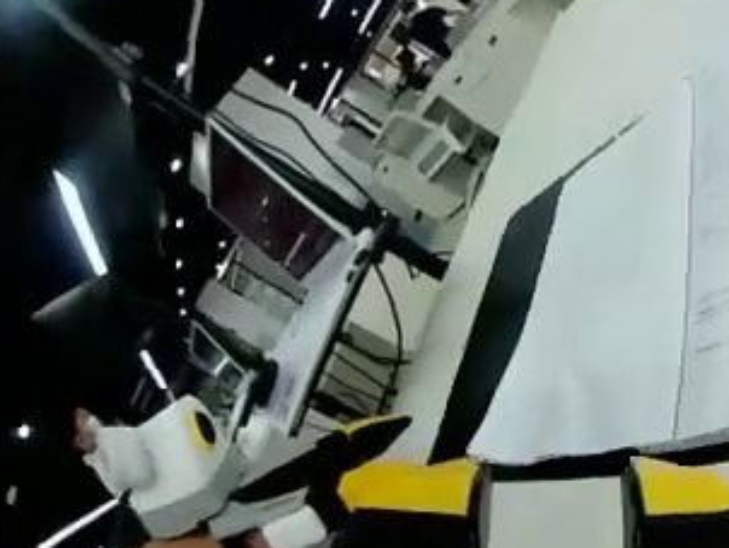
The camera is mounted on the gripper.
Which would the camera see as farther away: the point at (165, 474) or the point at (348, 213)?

the point at (348, 213)

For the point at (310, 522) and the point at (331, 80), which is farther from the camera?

the point at (331, 80)

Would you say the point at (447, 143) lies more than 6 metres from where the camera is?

no

